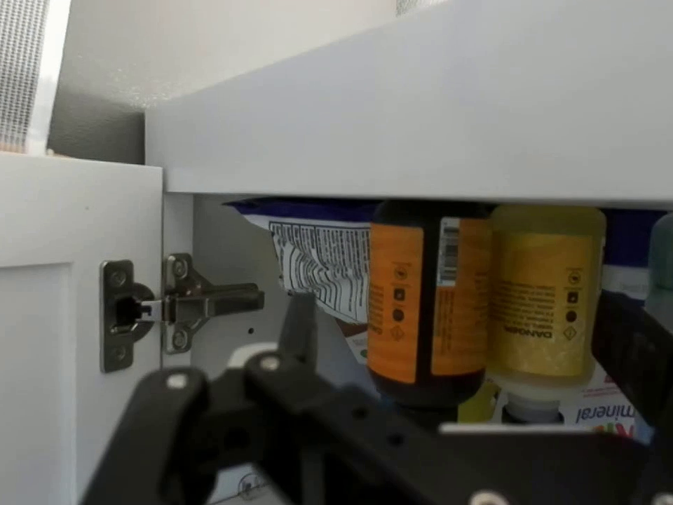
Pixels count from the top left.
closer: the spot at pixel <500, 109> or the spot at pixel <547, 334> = The spot at pixel <500, 109>
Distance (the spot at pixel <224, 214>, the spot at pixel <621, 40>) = 0.28 meters
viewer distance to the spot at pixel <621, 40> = 0.11 meters
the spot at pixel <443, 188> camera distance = 0.15 meters
